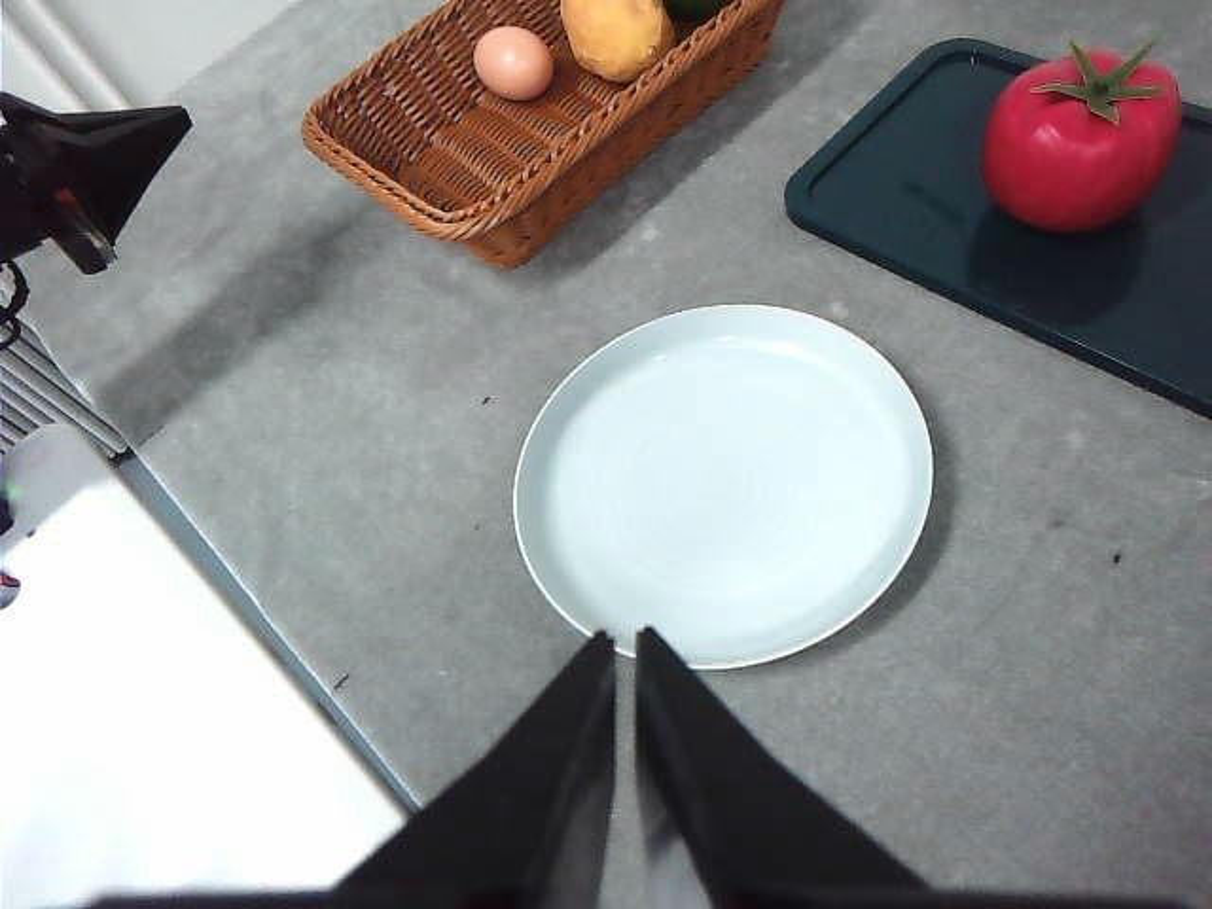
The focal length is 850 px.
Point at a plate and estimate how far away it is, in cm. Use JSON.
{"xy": [724, 483], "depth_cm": 38.9}
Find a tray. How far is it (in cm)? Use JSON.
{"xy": [909, 190], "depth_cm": 45.3}
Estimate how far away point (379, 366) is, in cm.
49.2
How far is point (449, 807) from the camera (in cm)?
7.7
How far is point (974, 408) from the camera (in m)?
0.38
